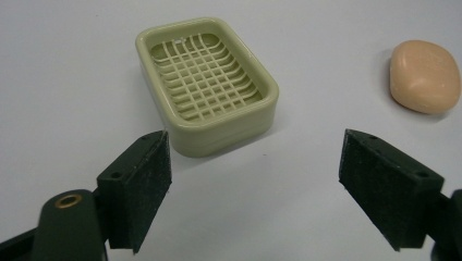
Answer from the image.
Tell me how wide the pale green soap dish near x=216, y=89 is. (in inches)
3.4 in
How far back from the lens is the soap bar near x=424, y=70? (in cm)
20.8 cm
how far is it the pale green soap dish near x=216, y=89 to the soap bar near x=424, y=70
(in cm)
18.5 cm
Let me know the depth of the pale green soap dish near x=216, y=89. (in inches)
7.7 in
